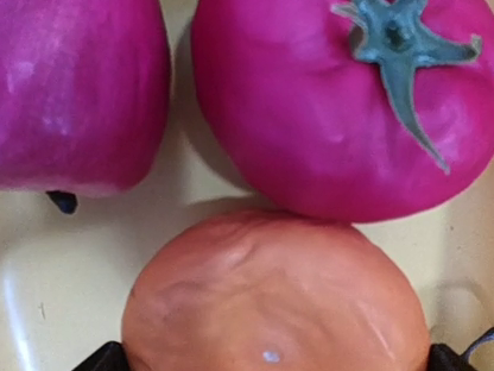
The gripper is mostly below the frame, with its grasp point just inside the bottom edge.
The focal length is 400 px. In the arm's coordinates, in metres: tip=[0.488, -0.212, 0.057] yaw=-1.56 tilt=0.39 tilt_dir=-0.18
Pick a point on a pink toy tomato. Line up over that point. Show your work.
Pink toy tomato: at (344, 65)
Spot straight below the gripper: (275, 369)
Offset right in the picture ≈ 0.011 m
Offset up in the picture ≈ 0.071 m
Picture right, in the arm's axes = (cos(yaw), sin(yaw)) = (cos(-1.56), sin(-1.56)) = (0.011, -1.000)
Picture up, in the arm's axes = (-sin(yaw), cos(yaw)) = (1.000, 0.011)
Move = offset right × picture right + offset up × picture up = 0.011 × (0.011, -1.000) + 0.071 × (1.000, 0.011) = (0.071, -0.010) m
Target = tip + move = (0.488, -0.212) + (0.071, -0.010) = (0.559, -0.222) m
Distance to move = √(0.071² + (-0.010)²) = 0.072 m
Lined up to begin with (within 0.02 m)? 0.072 ≥ 0.02, so no
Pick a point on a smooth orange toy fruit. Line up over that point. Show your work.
Smooth orange toy fruit: at (279, 324)
Spot straight below the gripper: (275, 369)
Offset right in the picture ≈ 0.000 m
Offset up in the picture ≈ 0.019 m
Picture right, in the arm's axes = (cos(yaw), sin(yaw)) = (cos(-1.56), sin(-1.56)) = (0.011, -1.000)
Picture up, in the arm's axes = (-sin(yaw), cos(yaw)) = (1.000, 0.011)
Move = offset right × picture right + offset up × picture up = 0.000 × (0.011, -1.000) + 0.019 × (1.000, 0.011) = (0.019, 0.000) m
Target = tip + move = (0.488, -0.212) + (0.019, 0.000) = (0.507, -0.212) m
Distance to move = √(0.019² + 0.000²) = 0.019 m
Lined up to begin with (within 0.02 m)? 0.019 < 0.02, so yes
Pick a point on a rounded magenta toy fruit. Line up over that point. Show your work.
Rounded magenta toy fruit: at (30, 60)
Spot straight below the gripper: (275, 369)
Offset right in the picture ≈ -0.046 m
Offset up in the picture ≈ 0.072 m
Picture right, in the arm's axes = (cos(yaw), sin(yaw)) = (cos(-1.56), sin(-1.56)) = (0.011, -1.000)
Picture up, in the arm's axes = (-sin(yaw), cos(yaw)) = (1.000, 0.011)
Move = offset right × picture right + offset up × picture up = -0.046 × (0.011, -1.000) + 0.072 × (1.000, 0.011) = (0.071, 0.047) m
Target = tip + move = (0.488, -0.212) + (0.071, 0.047) = (0.559, -0.165) m
Distance to move = √(0.071² + 0.047²) = 0.085 m
Lined up to begin with (within 0.02 m)? 0.085 ≥ 0.02, so no
